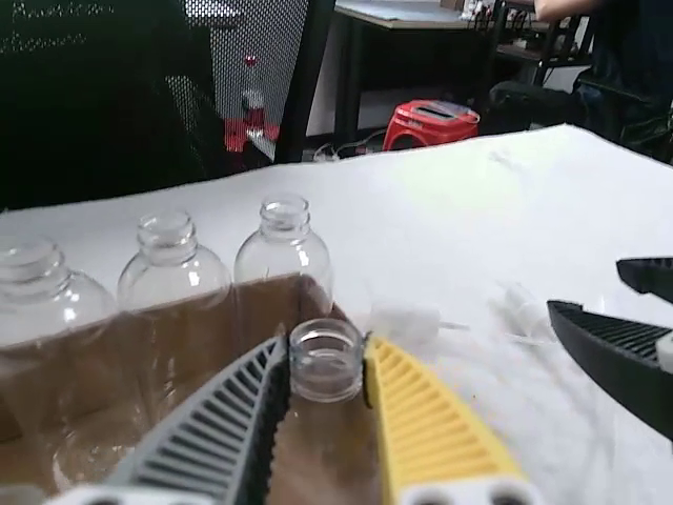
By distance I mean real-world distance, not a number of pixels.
* **measured distance the spot at pixel (122, 60) to the spot at pixel (84, 224):** 214mm.
* **deeper of the spot at pixel (68, 184) and the spot at pixel (125, 220):** The spot at pixel (68, 184).
* **depth of the spot at pixel (84, 224):** 409mm.
* **the spot at pixel (326, 368) camera distance:** 130mm.
* **the spot at pixel (227, 399) depth value:** 98mm.
* **sensor-to-spot at pixel (179, 489) distance:** 79mm.
* **the spot at pixel (122, 60) camera depth:** 519mm.
